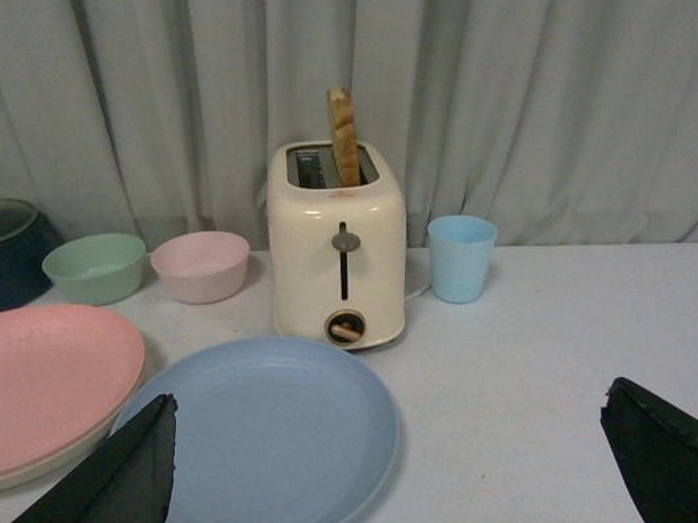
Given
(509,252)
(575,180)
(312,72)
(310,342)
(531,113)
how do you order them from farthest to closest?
1. (509,252)
2. (575,180)
3. (531,113)
4. (312,72)
5. (310,342)

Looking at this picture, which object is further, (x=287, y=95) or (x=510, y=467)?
(x=287, y=95)

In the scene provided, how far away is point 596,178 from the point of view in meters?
0.685

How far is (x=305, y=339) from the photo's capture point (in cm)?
50.0

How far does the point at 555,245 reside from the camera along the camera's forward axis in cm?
74.2

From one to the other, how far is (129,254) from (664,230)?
28.44 inches

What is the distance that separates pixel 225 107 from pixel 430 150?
251 millimetres

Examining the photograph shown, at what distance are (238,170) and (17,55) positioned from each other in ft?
0.867

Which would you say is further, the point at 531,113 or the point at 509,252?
the point at 509,252

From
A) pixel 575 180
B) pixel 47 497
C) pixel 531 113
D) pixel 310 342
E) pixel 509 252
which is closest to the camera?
pixel 47 497

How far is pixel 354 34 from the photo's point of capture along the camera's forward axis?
0.574 m

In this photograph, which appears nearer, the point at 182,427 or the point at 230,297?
the point at 182,427

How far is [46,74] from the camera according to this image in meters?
0.569

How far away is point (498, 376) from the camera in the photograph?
504 mm

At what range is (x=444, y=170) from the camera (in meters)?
0.660

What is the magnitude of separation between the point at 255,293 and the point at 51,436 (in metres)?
0.272

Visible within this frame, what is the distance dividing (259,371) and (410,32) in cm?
38.4

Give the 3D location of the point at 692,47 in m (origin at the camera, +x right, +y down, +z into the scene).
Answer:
(0.380, -0.237, 0.600)

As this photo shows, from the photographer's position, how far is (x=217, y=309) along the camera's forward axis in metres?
0.600

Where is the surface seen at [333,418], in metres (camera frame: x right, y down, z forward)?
(-0.014, 0.134, 0.441)

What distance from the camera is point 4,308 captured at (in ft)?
1.930

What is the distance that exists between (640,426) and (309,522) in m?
0.315

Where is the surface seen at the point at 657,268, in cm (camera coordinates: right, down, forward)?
(39.8, 1.0, 68.7)
